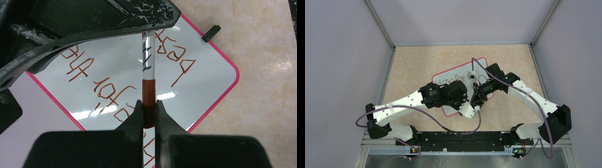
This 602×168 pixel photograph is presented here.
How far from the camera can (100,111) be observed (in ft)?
0.88

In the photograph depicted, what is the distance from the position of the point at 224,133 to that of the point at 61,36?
0.43 metres

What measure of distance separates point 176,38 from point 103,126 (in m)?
0.21

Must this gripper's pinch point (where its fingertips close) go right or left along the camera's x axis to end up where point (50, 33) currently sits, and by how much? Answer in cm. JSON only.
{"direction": "left", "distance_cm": 5.6}

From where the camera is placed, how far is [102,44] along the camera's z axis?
27.6cm

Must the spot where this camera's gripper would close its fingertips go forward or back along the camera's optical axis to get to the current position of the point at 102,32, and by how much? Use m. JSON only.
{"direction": "back", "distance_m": 0.057}

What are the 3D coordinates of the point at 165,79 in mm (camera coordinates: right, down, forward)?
(27, -9, 273)

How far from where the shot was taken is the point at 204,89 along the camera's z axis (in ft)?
0.89

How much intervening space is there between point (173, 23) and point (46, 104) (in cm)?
57.2

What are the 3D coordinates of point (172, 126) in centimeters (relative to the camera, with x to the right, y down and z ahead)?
(1.2, 2.4, 8.6)

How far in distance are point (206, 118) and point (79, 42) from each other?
39.0 centimetres

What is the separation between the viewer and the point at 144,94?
0.405 feet

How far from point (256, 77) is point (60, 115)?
0.58 meters

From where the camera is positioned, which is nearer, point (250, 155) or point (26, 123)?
point (250, 155)

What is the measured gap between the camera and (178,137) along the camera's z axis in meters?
0.03

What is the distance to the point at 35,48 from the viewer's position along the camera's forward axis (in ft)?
0.26

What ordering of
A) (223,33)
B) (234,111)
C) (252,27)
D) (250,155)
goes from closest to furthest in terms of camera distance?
(250,155) < (252,27) < (223,33) < (234,111)

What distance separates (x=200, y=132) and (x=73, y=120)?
1.133 ft

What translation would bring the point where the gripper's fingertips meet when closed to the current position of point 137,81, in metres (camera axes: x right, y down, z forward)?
(-0.023, -0.025, 0.123)

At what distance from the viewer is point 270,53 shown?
26.2 cm

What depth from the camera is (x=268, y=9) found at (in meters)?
0.23

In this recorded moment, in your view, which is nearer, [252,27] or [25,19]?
[25,19]

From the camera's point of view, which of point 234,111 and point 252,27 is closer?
point 252,27

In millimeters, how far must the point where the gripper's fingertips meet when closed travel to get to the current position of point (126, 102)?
128

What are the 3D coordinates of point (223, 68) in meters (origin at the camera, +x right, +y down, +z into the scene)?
(0.133, -0.028, 0.275)

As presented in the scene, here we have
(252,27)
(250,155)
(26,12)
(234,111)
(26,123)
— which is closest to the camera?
(250,155)

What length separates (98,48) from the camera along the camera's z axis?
27.5cm
